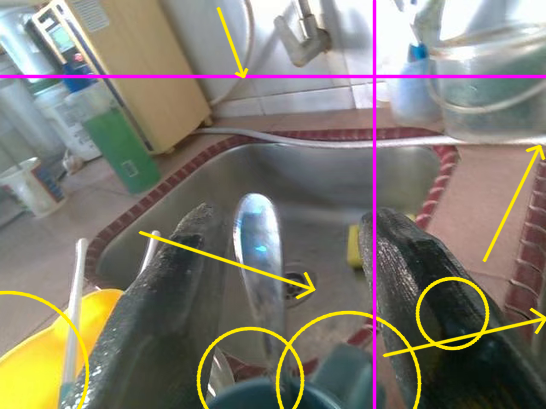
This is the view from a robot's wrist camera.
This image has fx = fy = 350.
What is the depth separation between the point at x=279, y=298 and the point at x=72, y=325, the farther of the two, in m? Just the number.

0.113

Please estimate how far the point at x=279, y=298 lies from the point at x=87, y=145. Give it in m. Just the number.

0.843

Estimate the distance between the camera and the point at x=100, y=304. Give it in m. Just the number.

0.226

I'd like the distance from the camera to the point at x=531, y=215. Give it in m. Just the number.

0.257

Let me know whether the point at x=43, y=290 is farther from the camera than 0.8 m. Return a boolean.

False

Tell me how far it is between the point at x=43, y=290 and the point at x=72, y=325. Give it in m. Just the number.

0.267

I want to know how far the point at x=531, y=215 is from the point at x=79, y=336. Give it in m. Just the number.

0.326

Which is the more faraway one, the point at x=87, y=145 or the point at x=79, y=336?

point at x=87, y=145

